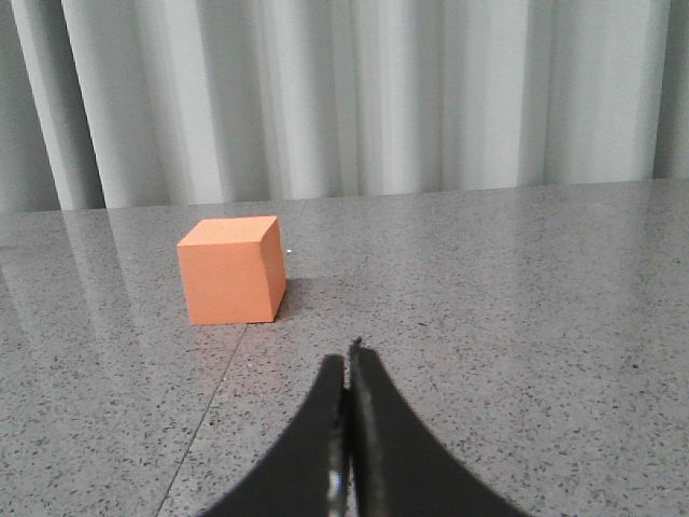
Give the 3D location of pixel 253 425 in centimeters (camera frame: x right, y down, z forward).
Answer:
(-4.5, 9.2, 27.4)

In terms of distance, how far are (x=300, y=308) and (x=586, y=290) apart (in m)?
0.212

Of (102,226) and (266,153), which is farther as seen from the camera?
(266,153)

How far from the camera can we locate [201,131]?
0.682 metres

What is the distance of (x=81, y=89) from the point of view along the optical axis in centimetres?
70.5

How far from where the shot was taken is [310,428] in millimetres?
82

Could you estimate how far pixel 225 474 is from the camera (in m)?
0.243

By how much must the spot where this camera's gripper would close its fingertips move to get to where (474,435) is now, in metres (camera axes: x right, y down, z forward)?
(0.061, 0.059, 0.140)

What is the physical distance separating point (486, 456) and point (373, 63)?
53.0 centimetres

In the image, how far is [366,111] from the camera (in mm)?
691

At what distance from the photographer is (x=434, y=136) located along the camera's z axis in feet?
2.295

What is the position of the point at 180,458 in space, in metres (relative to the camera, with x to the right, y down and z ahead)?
(-0.077, 0.101, 0.255)

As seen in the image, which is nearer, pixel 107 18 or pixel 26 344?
pixel 26 344

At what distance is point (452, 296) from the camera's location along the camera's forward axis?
39.8cm

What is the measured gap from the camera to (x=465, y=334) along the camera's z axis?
34.6 centimetres

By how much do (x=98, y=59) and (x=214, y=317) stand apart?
44.9cm

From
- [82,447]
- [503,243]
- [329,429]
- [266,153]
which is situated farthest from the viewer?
[266,153]

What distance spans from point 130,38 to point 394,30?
0.332 m

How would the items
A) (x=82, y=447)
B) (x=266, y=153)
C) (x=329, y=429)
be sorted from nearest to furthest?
(x=329, y=429) → (x=82, y=447) → (x=266, y=153)

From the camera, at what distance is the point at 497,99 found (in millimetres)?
667

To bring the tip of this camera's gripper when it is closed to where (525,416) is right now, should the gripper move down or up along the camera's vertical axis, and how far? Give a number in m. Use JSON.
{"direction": "down", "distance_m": 0.053}

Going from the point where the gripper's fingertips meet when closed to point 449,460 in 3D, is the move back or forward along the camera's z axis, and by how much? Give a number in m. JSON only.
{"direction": "back", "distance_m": 0.043}

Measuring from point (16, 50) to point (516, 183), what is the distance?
2.200 feet

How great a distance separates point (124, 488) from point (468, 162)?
583mm

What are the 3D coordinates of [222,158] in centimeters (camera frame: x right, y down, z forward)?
(-15.4, -11.3, 68.7)

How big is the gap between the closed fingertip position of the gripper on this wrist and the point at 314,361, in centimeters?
21.6

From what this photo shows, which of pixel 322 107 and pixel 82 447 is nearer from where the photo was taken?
pixel 82 447
